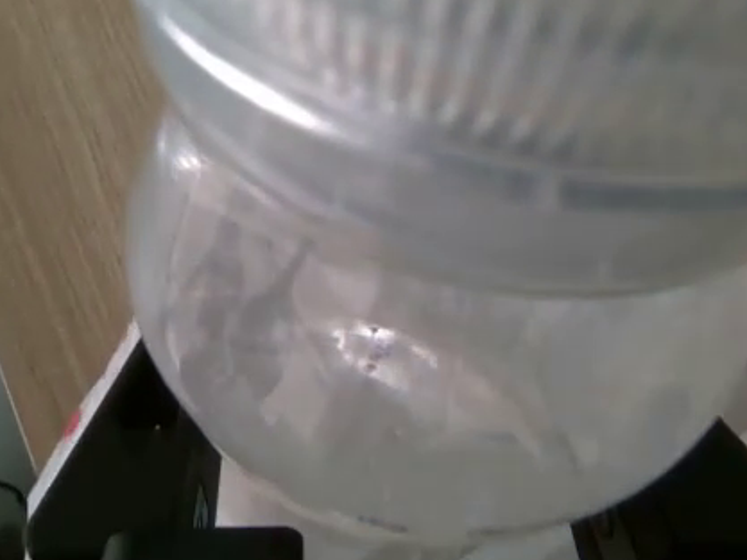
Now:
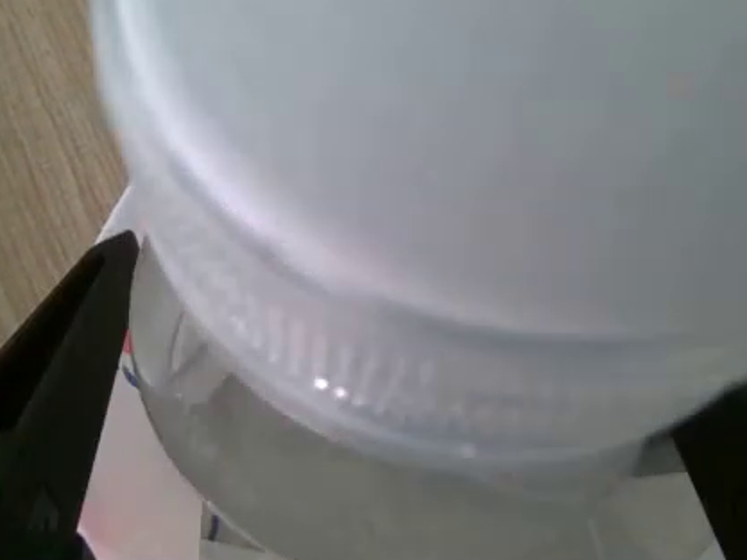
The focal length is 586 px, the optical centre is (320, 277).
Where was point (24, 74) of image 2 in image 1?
[52, 67]
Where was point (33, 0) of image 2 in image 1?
out of view
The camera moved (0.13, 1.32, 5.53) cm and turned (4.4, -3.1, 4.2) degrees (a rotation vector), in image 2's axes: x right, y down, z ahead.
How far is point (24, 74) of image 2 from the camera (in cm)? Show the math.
Same point in image 1: (52, 67)
Lens distortion: small
Without the rotation = (52, 67) rotated by (-4.4, 3.1, -4.2) degrees = (83, 139)
Parallax in y = 139 - 74 = 65 px
Pixels from centre = 139 - 277 = -138 px
Depth = (focal length · move down - pixels from centre · move ahead) / parallax = (586 · 1.32 - (-138) · 5.53) / 65 = (773.52 - (-763.14)) / 65 = 1536.66 / 65 = 23.6 cm
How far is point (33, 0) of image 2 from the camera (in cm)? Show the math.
Same point in image 1: out of view, so can't triangulate
Depth by eye ≈ 24.9 cm
